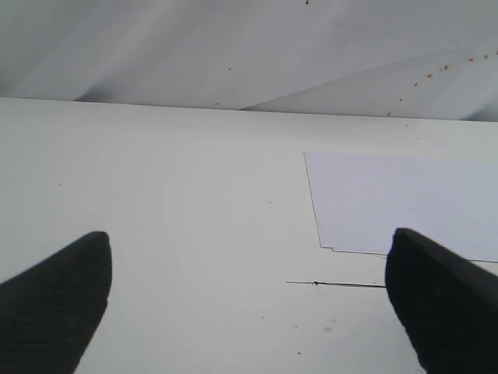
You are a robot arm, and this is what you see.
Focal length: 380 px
### What's the sideways correction so the jaws line up with the paper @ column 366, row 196?
Options: left 14.9 cm | right 14.9 cm
right 14.9 cm

### How much more must the gripper move forward for its fingers to be level with the paper?
Options: 19.1 cm | 34.6 cm
34.6 cm

